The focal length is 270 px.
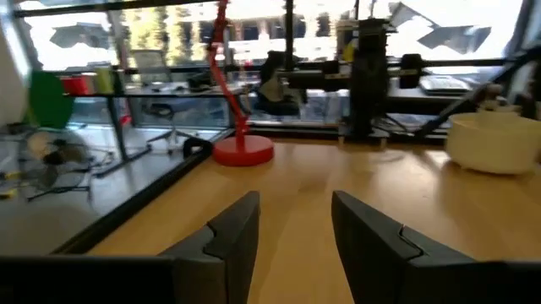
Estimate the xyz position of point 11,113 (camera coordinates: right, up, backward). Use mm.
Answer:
(-3374, 532, -3494)

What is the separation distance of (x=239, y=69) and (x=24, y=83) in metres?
2.902

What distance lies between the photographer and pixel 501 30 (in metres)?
2.740

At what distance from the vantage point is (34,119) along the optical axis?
11.034 feet

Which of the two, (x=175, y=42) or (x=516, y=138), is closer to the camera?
(x=516, y=138)

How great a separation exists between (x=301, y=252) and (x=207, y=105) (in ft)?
10.835

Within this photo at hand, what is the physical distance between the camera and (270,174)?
57.1 centimetres

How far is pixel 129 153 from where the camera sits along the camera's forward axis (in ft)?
9.935

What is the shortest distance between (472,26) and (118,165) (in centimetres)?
387.9

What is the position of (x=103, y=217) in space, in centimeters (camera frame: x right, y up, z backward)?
(-26.4, -9.7, -42.2)

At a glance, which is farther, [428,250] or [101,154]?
[101,154]

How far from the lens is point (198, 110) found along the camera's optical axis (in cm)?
349.4

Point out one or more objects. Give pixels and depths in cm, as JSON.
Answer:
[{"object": "pale dish", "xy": [494, 140], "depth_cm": 49.1}]

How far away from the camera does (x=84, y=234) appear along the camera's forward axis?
0.387m

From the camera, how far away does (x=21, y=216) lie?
196.6 centimetres

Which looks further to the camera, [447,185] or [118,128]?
[118,128]

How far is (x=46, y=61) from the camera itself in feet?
12.246

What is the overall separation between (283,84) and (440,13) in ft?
8.708
